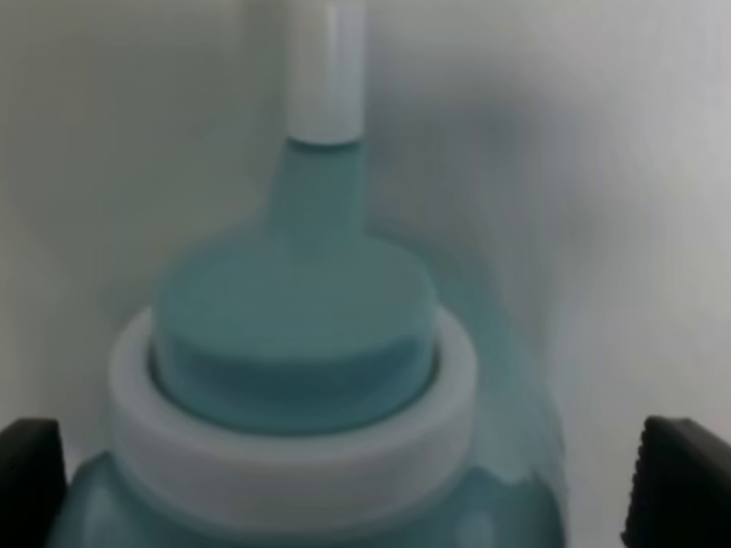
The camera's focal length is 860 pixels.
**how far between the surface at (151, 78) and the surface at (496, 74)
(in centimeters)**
5.3 centimeters

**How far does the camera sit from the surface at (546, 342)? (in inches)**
5.9 inches

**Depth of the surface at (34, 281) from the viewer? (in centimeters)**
15.2 centimeters

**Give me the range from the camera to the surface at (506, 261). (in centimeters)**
14.4 centimeters

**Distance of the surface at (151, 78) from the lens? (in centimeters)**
13.4 centimeters

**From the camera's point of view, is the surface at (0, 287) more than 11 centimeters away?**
yes

